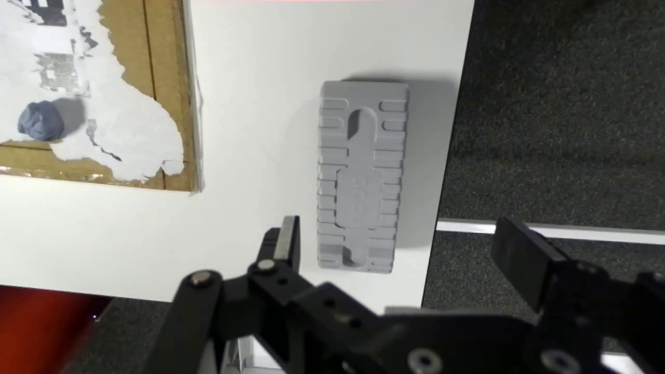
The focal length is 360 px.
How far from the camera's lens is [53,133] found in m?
0.27

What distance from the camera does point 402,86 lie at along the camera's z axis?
0.22 meters

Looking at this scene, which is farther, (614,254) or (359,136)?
(614,254)

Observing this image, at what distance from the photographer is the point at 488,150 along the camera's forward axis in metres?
1.00

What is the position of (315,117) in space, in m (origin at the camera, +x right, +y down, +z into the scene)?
(-0.009, -0.051, 0.264)

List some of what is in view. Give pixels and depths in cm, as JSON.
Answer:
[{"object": "brown cardboard sheet", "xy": [166, 77], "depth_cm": 26.0}, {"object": "white worktop", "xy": [254, 155], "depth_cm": 27.9}, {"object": "long grey ribbed block", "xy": [359, 198], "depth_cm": 22.2}]

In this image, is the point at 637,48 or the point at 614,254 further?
the point at 614,254

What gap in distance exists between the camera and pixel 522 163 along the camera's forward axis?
39.41 inches

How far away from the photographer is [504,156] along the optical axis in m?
1.00

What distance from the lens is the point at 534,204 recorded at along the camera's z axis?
41.07 inches

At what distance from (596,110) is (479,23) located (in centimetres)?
39.2

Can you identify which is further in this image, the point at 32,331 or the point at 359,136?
the point at 32,331

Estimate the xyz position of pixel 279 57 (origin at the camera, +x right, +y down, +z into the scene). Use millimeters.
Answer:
(-33, -91, 251)

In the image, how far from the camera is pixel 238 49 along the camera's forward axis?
0.25 m

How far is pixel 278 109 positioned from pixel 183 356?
20.9cm

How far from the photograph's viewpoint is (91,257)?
13.01 inches

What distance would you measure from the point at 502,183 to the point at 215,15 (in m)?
0.98

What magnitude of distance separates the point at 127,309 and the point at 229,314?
1.51m
